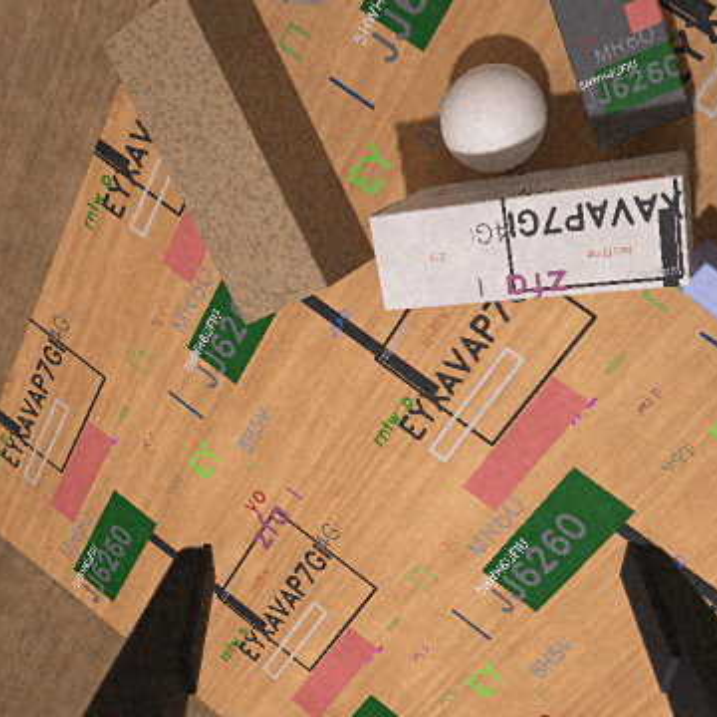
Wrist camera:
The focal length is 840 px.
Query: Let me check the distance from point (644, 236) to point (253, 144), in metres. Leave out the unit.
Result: 0.209
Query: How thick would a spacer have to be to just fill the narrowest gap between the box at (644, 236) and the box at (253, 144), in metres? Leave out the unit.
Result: 0.039
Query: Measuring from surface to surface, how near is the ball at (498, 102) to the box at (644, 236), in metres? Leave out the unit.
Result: 0.006
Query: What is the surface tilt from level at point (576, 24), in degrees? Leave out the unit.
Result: 0
